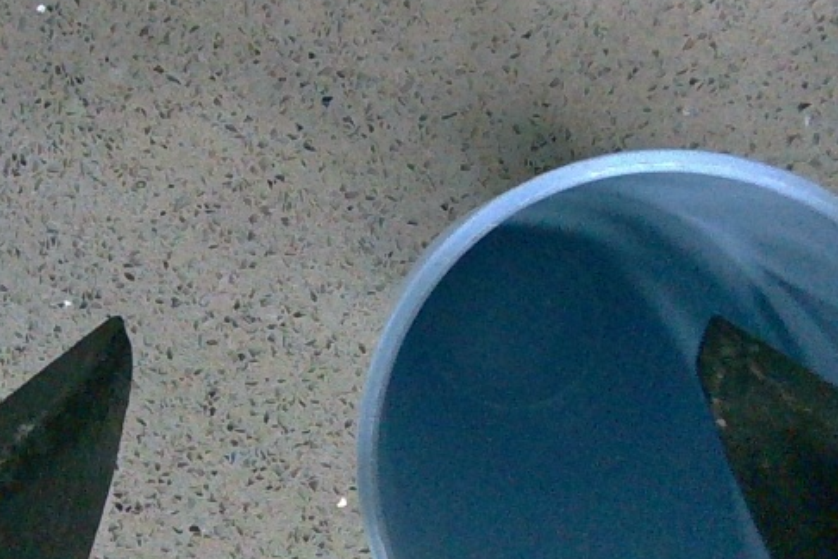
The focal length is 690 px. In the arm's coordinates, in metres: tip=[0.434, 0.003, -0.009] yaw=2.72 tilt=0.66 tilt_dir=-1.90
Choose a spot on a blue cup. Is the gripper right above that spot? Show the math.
Blue cup: pixel (602, 270)
Where the gripper would land: (403, 343)
Gap right in the picture: about 0.056 m
Gap up in the picture: about 0.013 m
Picture right, in the arm's axes = (cos(yaw), sin(yaw)) = (cos(2.72), sin(2.72)) = (-0.912, 0.409)
Picture up, in the arm's axes = (-sin(yaw), cos(yaw)) = (-0.409, -0.912)
Move = gap right * picture right + gap up * picture up = 0.056 * (-0.912, 0.409) + 0.013 * (-0.409, -0.912) = (-0.056, 0.011) m
Target = tip + move = (0.434, 0.003) + (-0.056, 0.011) = (0.378, 0.014) m
Length of the move = sqrt((-0.056)^2 + 0.011^2) = 0.057 m
Lined up (within 0.02 m)? 0.057 >= 0.02, so no
